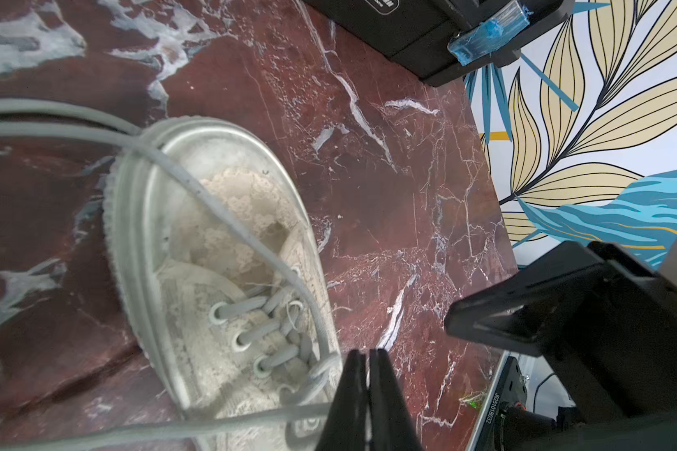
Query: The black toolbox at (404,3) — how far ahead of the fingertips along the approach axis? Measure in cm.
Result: Roughly 24.0 cm.
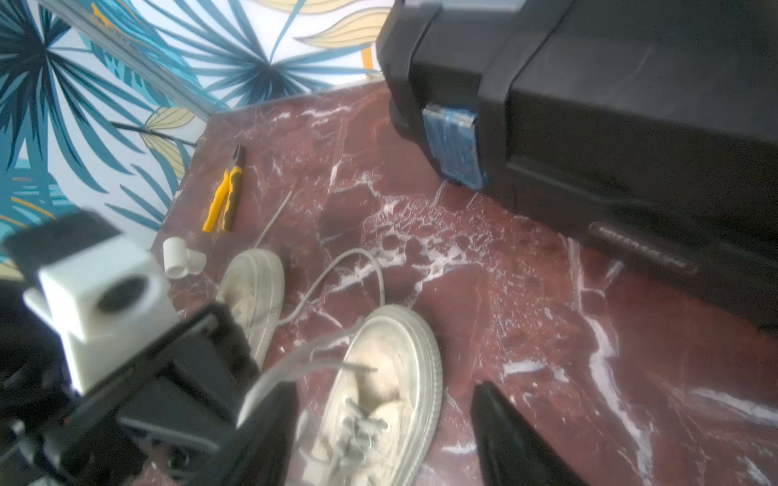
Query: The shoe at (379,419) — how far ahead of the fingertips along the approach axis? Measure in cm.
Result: Roughly 8.3 cm.
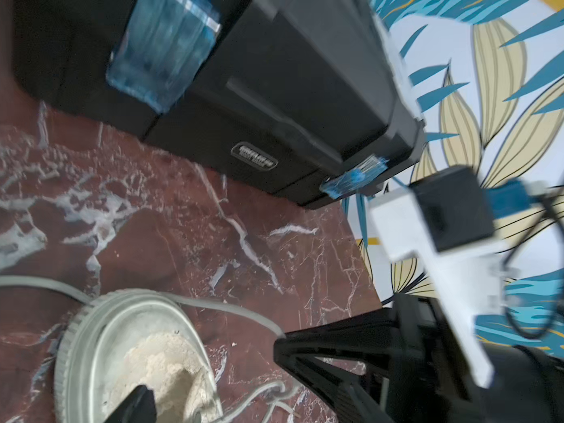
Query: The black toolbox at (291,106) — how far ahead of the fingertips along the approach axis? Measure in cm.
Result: Roughly 19.4 cm.
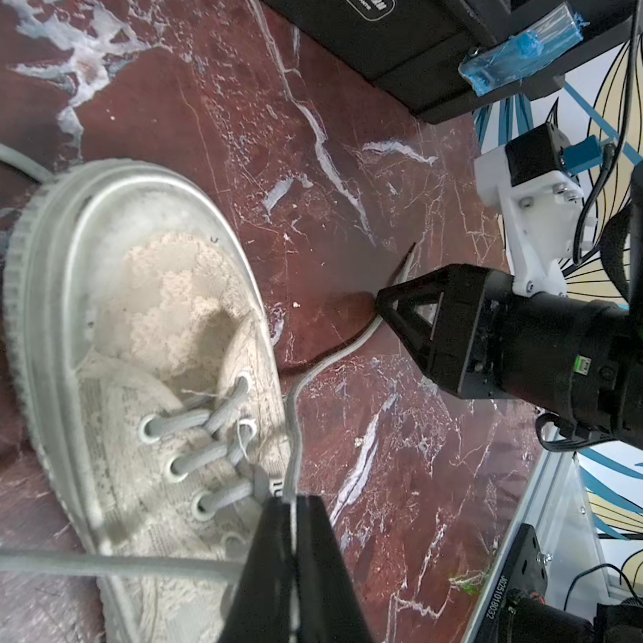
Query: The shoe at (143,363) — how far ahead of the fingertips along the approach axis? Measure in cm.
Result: Roughly 5.5 cm.
